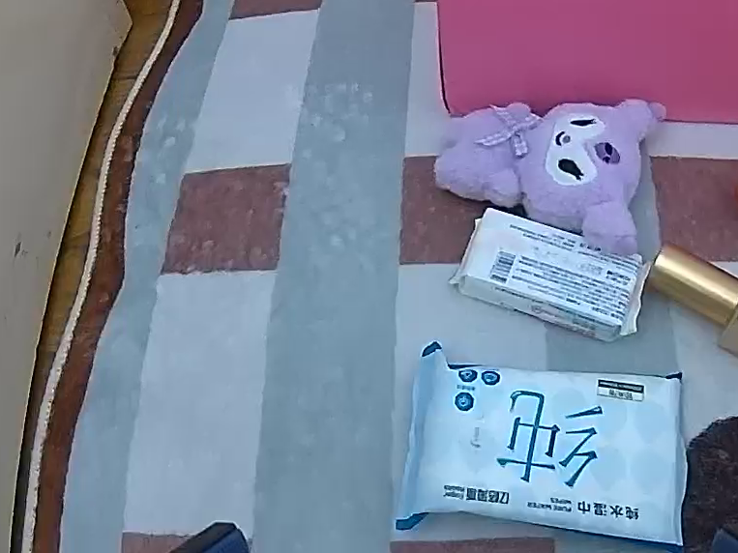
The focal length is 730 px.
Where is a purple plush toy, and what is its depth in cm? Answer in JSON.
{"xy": [575, 165], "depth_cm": 34.1}
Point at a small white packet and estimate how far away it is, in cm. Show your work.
Pixel: (548, 449)
Endpoints: (409, 435), (685, 457)
Size in the image = sqrt((685 - 409)^2 + (457 - 435)^2) = 277 px
Real size ≈ 12.2 cm
Depth = focal length * real size / size in the image = 730 * 12.2 / 277 = 32.2 cm
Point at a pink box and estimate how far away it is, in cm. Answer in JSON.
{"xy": [688, 4], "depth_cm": 31.0}
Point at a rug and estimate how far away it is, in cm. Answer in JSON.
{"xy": [280, 244], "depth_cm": 36.9}
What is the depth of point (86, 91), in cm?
39.1
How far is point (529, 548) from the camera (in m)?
0.311
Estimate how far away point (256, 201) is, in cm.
38.0
